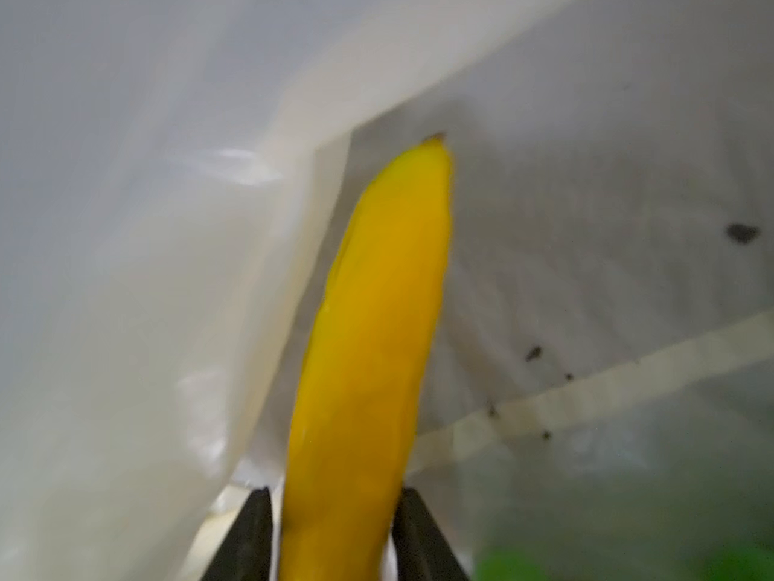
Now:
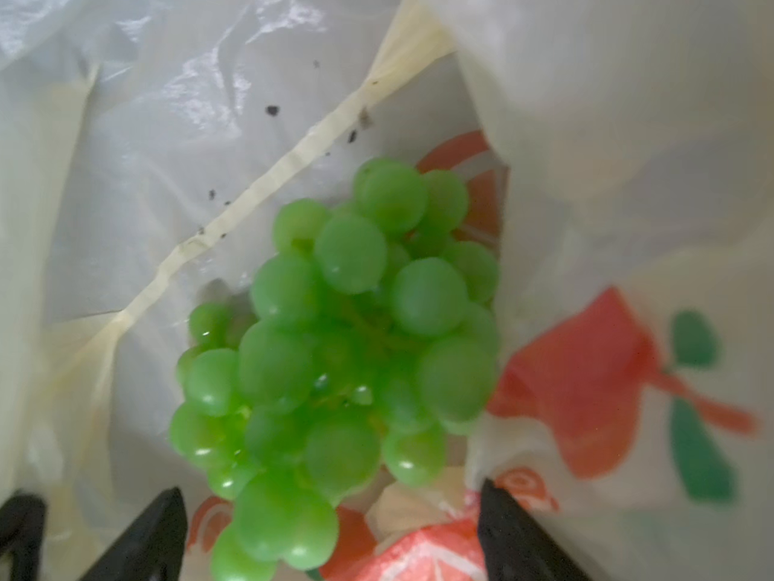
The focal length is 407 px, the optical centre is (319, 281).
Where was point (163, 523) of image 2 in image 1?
on the gripper
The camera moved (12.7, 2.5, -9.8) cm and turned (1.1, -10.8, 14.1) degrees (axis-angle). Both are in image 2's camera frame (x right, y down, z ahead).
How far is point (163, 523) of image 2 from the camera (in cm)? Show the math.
Same point in image 1: it moves with the camera, so can't triangulate
Estimated depth ≈ 8.6 cm
